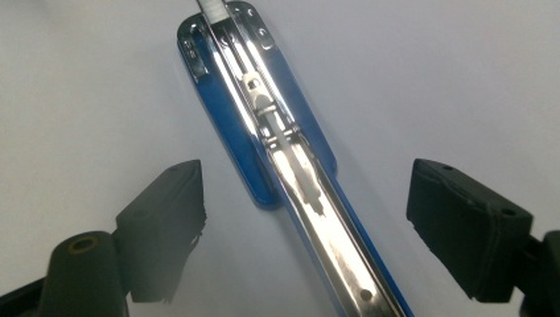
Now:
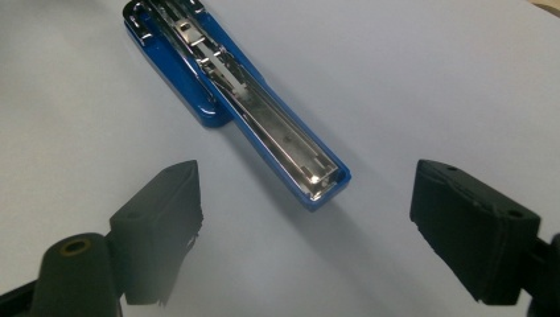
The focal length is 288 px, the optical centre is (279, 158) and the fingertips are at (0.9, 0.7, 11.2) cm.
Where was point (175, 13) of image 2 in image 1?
[242, 59]
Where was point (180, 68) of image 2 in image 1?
[237, 123]
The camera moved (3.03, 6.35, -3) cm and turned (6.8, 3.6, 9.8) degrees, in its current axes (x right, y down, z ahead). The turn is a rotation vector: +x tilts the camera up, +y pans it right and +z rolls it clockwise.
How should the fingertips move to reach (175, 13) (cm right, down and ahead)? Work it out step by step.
In image 1: (242, 59)
Lens distortion: small
With the camera's turn undone = (242, 59) rotated by (-6.8, -3.6, -9.8) degrees = (212, 104)
Disparity in y = 104 - 13 = 91 px
Pixels from centre = 104 - 158 = -54 px
Depth = (focal length × move down - pixels from centre × move ahead) / disparity = (288 × 6.35 - (-54) × (-3)) / 91 = (1828.8 - 162) / 91 = 1666.8 / 91 = 18.3 cm
Right of the camera = (x - centre x) × depth / focal length = (175 - 279) × 18.3 / 288 = -6.6 cm
Down from the camera = (y - centre y) × depth / focal length = (13 - 158) × 18.3 / 288 = -9.2 cm
From the fingertips = (right, down, depth) - fingertips = (-6.6, -9.2, 18.3) - (0.9, 0.7, 11.2) = (-7.5, -9.9, 7.1) cm
Would the fingertips close on that exact spot? no
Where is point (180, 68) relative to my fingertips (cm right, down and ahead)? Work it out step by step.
In image 1: (237, 123)
Lens distortion: small
With the camera's turn undone = (237, 123) rotated by (-6.8, -3.6, -9.8) degrees = (216, 166)
Disparity in y = 166 - 68 = 98 px
Pixels from centre = 166 - 158 = 8 px
Depth = (focal length × move down - pixels from centre × move ahead) / disparity = (288 × 6.35 - 8 × (-3)) / 98 = (1828.8 - (-24)) / 98 = 1852.8 / 98 = 18.9 cm
Right of the camera = (x - centre x) × depth / focal length = (180 - 279) × 18.9 / 288 = -6.5 cm
Down from the camera = (y - centre y) × depth / focal length = (68 - 158) × 18.9 / 288 = -5.9 cm
From the fingertips = (right, down, depth) - fingertips = (-6.5, -5.9, 18.9) - (0.9, 0.7, 11.2) = (-7.4, -6.6, 7.7) cm
Would the fingertips close on that exact spot? no
